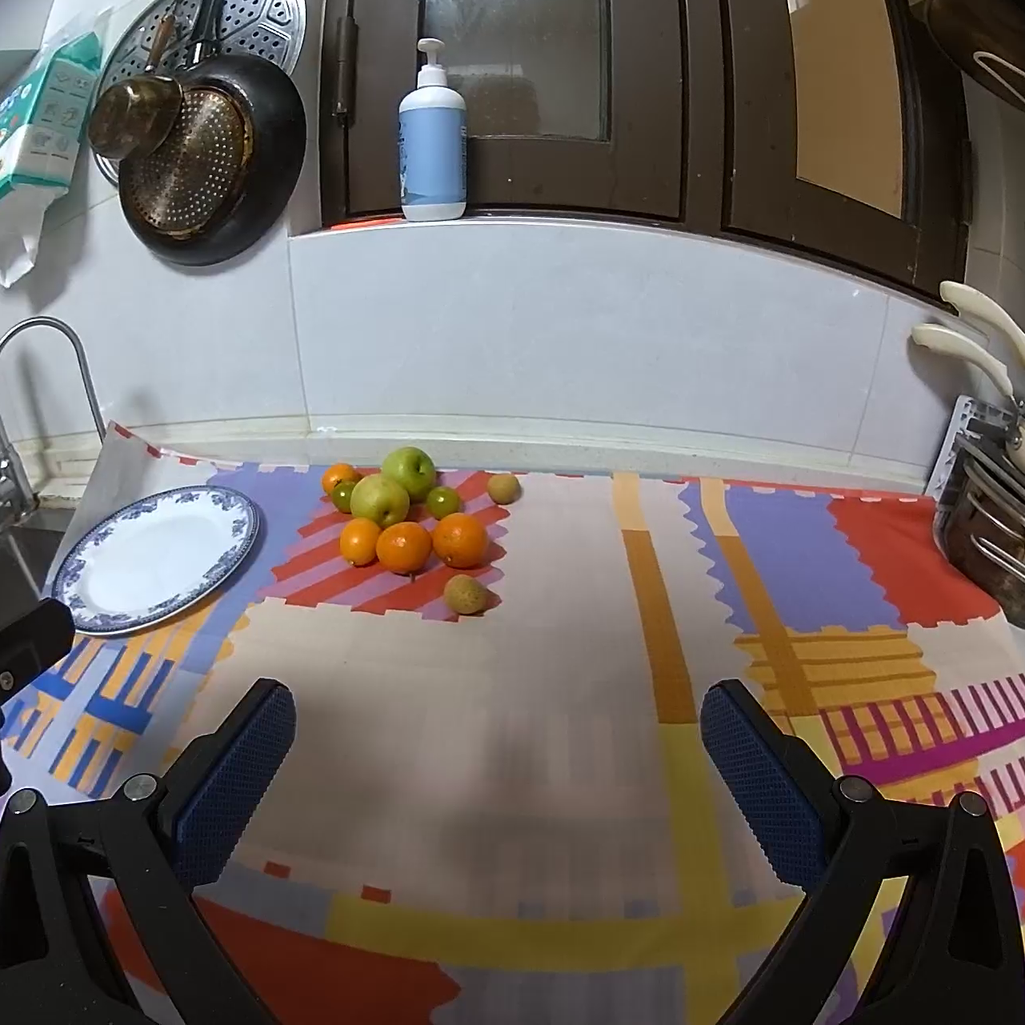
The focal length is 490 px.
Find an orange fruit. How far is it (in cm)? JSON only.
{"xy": [404, 546], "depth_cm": 34.9}
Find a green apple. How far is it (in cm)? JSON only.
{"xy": [378, 499], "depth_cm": 38.3}
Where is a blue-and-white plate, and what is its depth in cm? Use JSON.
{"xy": [173, 546], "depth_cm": 38.9}
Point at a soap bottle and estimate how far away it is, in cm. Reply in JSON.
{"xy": [431, 113], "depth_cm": 30.2}
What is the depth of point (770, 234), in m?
0.38
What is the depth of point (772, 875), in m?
0.17
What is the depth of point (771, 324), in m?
0.38
